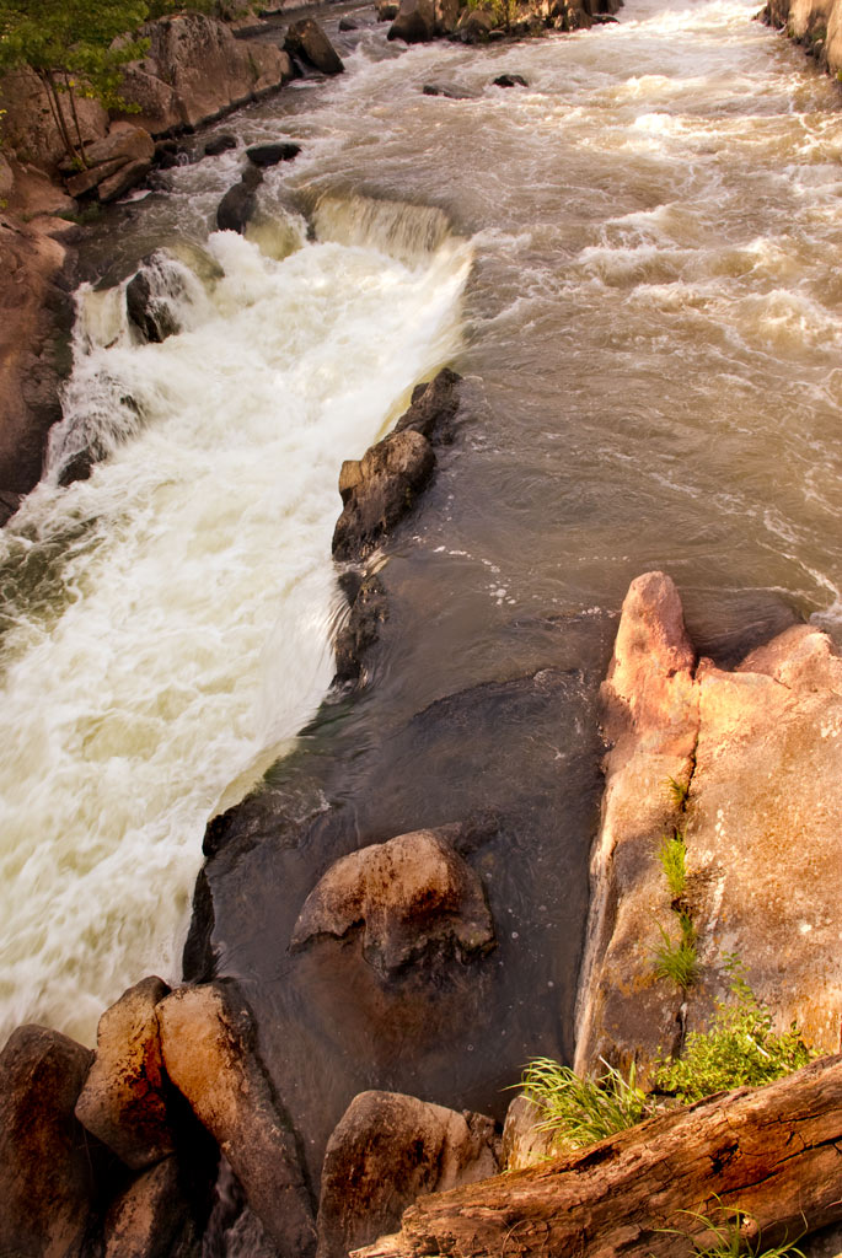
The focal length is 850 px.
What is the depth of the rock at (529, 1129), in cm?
425.0
